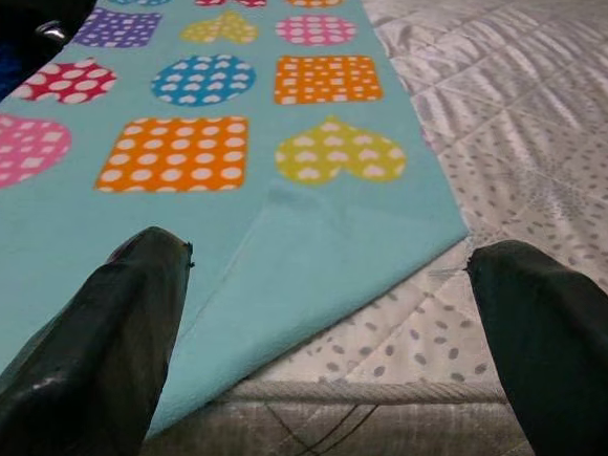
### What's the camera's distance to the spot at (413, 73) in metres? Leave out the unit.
0.576

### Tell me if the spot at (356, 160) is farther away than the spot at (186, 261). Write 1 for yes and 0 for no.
1

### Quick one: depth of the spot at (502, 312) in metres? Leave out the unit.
0.089

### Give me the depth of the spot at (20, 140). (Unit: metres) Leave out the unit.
0.443

